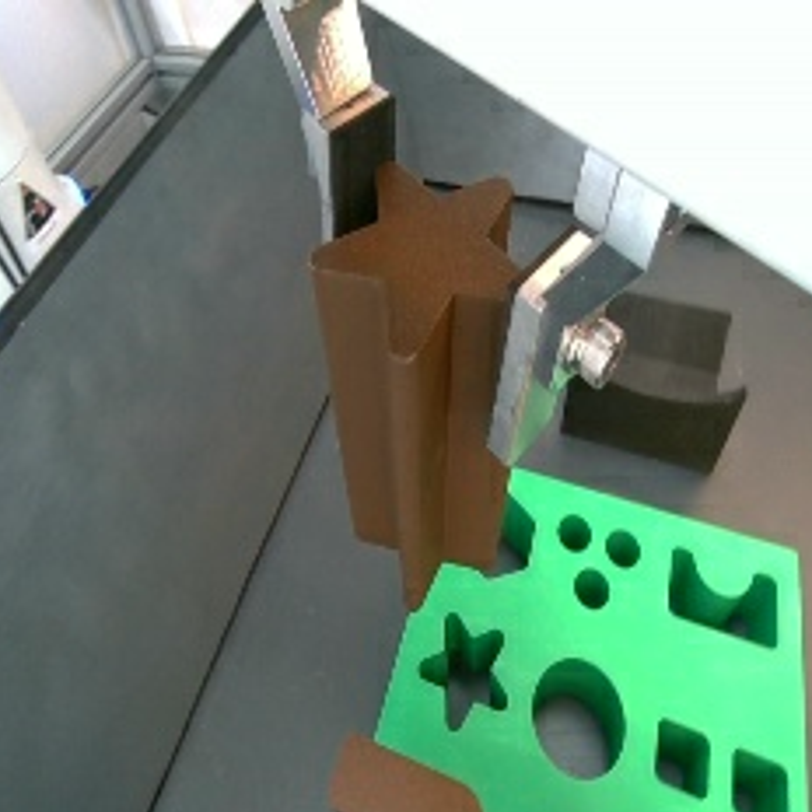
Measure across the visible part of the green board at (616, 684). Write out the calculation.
True size: about 23.9 cm
Edges: (390, 684), (803, 684)
Size in the image = 803 - 390 = 413 px
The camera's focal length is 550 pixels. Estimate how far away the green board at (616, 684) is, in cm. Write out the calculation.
Depth = focal length * true size / size in the image = 550 * 23.9 / 413 = 31.8 cm
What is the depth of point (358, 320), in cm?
13.0
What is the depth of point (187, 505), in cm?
41.4
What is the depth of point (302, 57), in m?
0.125
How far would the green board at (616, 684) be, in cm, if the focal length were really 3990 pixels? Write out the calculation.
Depth = focal length * true size / size in the image = 3990 * 23.9 / 413 = 230.9 cm
